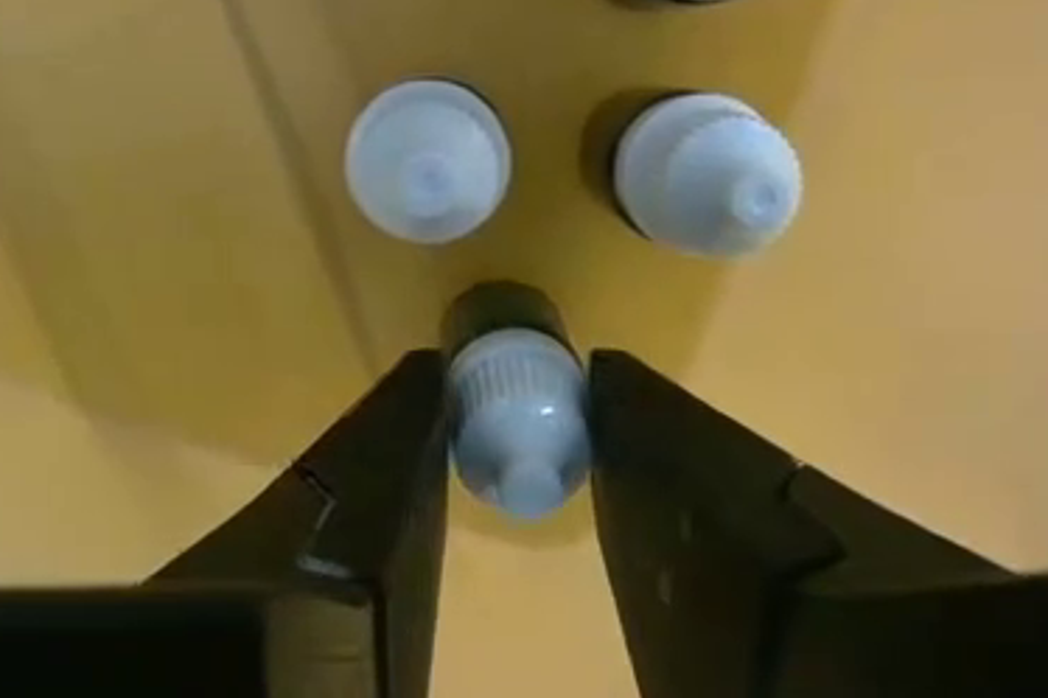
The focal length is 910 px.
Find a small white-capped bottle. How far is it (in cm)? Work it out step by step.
Pixel: (430, 155)
Endpoints: (427, 79), (427, 242)
Size in pixels = 242 - 79 = 163 px
True size ≈ 1.7 cm
Depth = focal length · true size / size in pixels = 910 · 1.7 / 163 = 9.5 cm
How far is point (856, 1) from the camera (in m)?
0.13
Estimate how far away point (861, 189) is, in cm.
13.4
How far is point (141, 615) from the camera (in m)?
0.03
